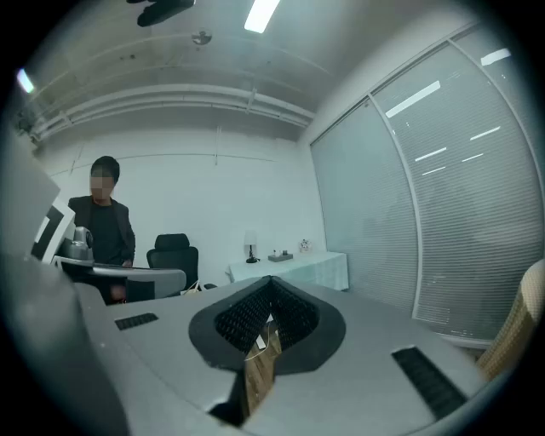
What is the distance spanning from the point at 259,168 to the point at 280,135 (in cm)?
80.6

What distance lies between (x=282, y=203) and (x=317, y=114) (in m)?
1.454

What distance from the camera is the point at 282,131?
201.2cm

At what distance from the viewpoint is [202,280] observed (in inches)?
48.46

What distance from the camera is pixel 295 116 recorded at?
5.371ft

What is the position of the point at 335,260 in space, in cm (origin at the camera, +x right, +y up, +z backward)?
(67.0, -47.9, -127.5)

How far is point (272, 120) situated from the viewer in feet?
6.497

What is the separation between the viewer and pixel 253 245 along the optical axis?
153.8 cm

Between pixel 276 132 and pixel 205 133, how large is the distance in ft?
3.696

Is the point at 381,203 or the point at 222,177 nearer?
the point at 381,203

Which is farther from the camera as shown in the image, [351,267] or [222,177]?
[222,177]

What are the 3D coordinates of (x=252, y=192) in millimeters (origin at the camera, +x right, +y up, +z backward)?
(-277, 309, -1635)

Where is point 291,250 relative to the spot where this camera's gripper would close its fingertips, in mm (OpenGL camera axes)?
(253, -432, -1639)

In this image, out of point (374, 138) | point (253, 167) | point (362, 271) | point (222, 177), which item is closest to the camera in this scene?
point (374, 138)

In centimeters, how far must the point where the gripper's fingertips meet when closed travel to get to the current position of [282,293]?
2.2

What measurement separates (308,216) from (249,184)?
99.4cm

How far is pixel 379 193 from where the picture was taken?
100.2 cm

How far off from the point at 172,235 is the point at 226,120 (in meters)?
1.761

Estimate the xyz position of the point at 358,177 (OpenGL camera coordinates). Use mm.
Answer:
(893, 404, -1183)

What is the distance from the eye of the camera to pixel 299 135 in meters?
2.001

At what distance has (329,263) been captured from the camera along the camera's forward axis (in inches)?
48.59

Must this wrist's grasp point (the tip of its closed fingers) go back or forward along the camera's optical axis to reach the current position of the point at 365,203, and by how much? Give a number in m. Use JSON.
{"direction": "forward", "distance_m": 1.032}

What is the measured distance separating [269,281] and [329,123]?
1.961 m

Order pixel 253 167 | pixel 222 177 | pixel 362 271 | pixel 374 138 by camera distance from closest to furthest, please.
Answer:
pixel 374 138
pixel 362 271
pixel 222 177
pixel 253 167

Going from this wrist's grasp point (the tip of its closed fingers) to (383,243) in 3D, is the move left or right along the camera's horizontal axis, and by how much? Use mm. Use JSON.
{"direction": "right", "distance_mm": 1029}

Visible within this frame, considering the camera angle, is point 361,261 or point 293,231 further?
point 293,231

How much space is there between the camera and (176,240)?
44.40 inches
